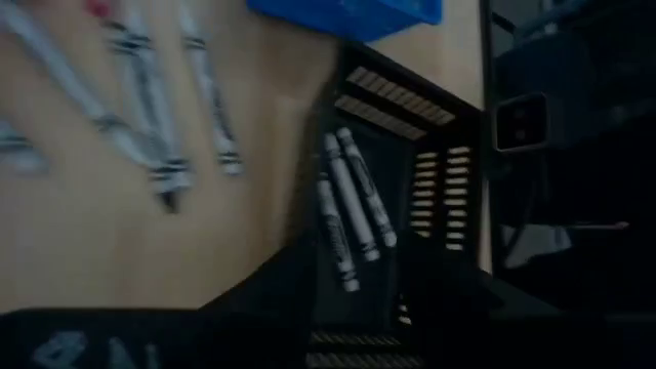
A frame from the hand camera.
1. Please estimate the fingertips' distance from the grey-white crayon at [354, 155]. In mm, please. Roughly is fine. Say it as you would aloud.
One hundred ten millimetres.
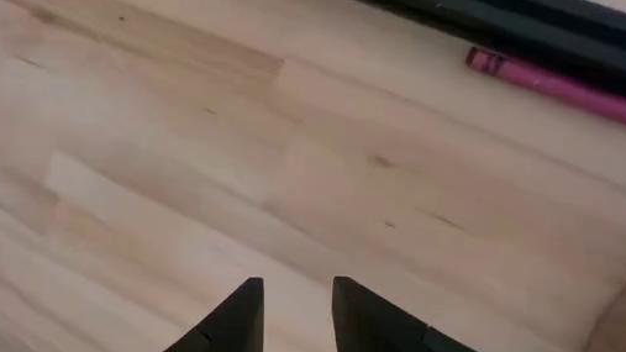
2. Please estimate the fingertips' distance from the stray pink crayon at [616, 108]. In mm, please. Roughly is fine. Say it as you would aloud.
One hundred fifty-three millimetres.
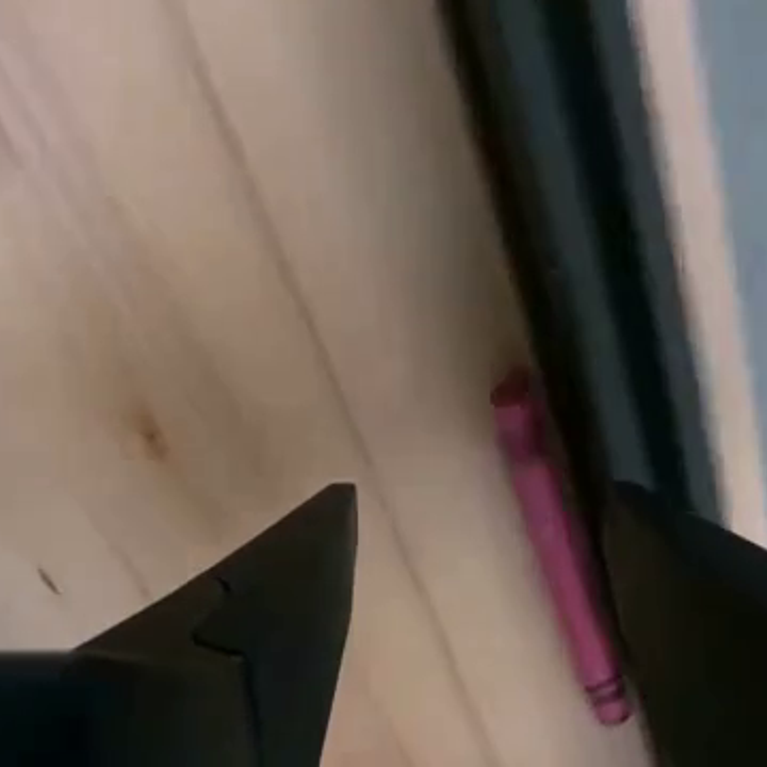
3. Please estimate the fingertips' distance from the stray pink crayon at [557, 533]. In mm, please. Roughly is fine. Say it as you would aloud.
Nineteen millimetres.
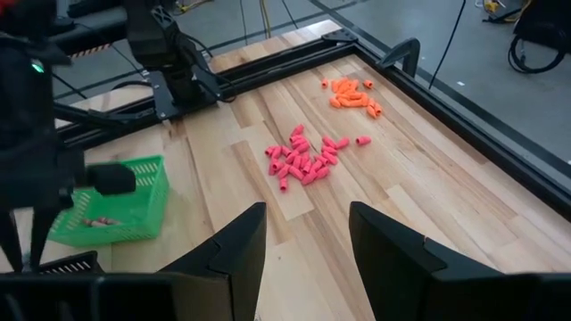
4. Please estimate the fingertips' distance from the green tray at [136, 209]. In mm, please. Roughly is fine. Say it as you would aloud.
Three hundred ninety-four millimetres.
